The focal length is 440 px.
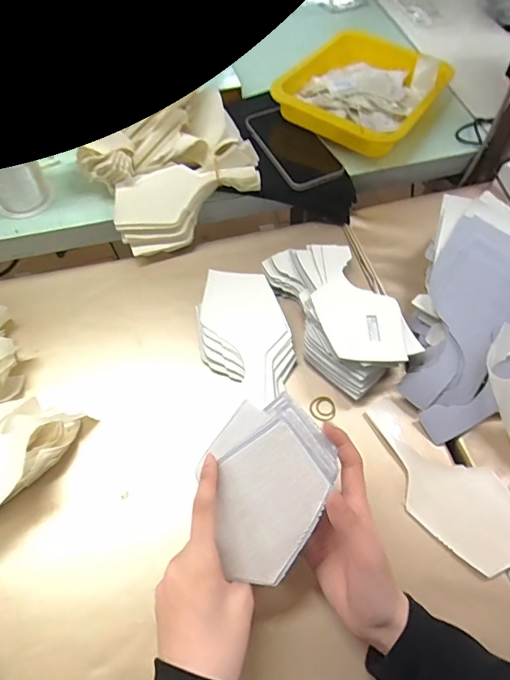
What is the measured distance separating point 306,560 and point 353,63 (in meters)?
0.723

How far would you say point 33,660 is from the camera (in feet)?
1.175

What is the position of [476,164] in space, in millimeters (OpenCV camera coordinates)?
(323, -256, 636)

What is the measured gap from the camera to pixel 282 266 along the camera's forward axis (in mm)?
530

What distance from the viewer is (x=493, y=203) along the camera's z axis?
51.1 centimetres

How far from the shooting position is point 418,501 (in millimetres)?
415

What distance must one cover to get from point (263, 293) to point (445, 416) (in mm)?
238

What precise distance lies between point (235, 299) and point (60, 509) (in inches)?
11.11

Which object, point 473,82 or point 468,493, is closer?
point 468,493

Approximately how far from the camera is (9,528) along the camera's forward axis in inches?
15.99

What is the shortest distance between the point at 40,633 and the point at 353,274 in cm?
49.2

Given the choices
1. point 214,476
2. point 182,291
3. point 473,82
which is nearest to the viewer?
point 214,476

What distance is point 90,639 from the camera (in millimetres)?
365

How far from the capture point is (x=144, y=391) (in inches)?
18.96

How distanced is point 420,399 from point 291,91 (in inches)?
17.36

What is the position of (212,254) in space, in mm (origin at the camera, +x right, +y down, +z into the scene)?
(-55, -111, 568)

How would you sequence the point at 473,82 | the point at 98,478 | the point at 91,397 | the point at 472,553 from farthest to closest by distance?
the point at 473,82 → the point at 91,397 → the point at 98,478 → the point at 472,553

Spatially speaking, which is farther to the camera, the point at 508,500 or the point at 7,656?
the point at 508,500

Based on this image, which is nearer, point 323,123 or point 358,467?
point 358,467

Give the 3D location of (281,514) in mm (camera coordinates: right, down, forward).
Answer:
(20, 136, 340)

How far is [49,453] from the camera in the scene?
41.6cm

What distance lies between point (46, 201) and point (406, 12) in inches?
29.39

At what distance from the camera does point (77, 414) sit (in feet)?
1.529
